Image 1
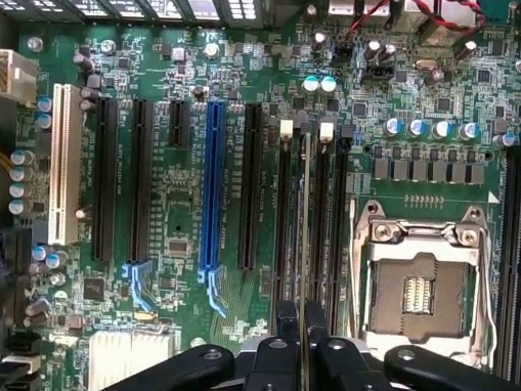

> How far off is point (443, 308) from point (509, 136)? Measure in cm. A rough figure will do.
10
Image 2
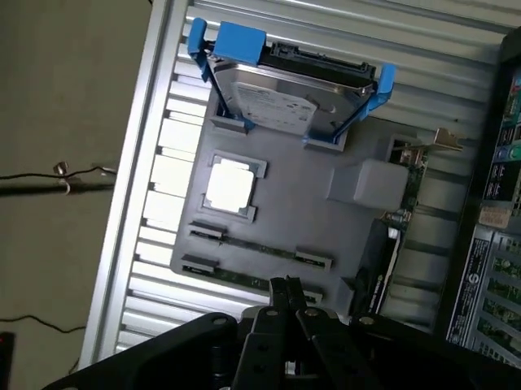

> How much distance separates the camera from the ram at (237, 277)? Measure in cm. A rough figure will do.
33
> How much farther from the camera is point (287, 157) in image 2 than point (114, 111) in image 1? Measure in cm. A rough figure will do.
11
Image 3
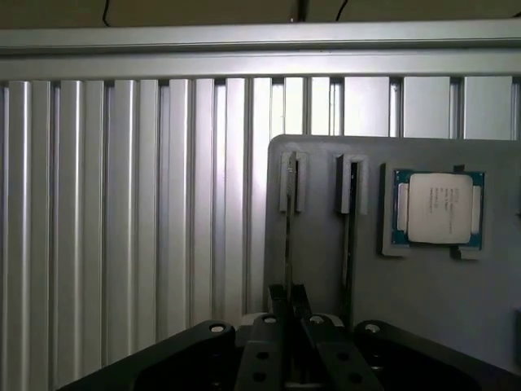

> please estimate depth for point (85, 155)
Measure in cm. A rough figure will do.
23
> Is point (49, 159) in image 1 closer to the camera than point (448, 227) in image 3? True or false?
false
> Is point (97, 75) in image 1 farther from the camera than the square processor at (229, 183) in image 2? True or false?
false
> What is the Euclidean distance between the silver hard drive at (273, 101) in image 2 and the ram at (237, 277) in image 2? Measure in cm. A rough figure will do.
18
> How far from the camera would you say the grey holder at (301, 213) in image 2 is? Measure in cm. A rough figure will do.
33
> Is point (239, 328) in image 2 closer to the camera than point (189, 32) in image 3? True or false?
true
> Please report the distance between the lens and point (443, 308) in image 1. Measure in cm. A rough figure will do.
22
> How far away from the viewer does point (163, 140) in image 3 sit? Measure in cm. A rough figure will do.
23
